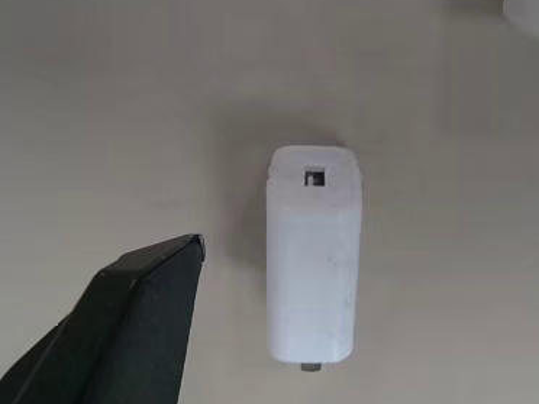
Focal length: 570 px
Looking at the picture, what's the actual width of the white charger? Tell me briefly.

It's about 21mm across.

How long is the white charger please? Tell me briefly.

Looks like 55mm.

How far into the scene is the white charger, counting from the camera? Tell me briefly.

It's 130mm away.

